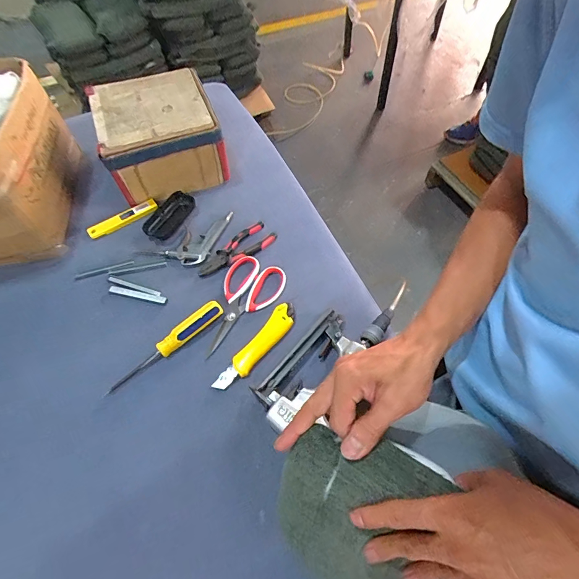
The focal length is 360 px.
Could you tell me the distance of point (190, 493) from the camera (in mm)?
462

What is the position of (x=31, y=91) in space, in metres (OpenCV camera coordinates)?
(-0.461, -0.353, 0.643)

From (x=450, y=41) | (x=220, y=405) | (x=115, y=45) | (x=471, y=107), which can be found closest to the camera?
(x=220, y=405)

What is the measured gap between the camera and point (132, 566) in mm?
419

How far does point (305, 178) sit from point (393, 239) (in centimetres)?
54.1

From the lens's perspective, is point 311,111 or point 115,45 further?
point 311,111

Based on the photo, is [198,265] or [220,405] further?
[198,265]

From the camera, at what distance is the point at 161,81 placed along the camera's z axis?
723 millimetres

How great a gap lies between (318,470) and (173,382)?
286 mm

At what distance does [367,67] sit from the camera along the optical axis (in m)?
2.18

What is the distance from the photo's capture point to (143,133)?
2.075ft

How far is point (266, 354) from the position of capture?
0.55 m

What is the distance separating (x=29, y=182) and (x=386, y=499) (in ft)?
2.29

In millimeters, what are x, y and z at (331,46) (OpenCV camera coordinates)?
(274, -1568, 2322)

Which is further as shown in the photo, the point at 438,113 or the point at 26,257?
the point at 438,113

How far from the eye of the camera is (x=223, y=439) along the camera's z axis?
1.622 feet

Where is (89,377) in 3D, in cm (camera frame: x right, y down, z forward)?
(-30.1, 13.3, 54.1)

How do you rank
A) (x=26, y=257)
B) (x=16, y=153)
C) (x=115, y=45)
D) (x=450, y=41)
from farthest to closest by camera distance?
1. (x=450, y=41)
2. (x=115, y=45)
3. (x=26, y=257)
4. (x=16, y=153)

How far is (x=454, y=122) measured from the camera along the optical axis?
2.00 m

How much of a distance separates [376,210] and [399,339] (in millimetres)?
1485

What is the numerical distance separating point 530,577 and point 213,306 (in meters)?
0.47

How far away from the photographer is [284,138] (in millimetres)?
1925

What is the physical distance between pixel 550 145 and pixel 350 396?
226 mm
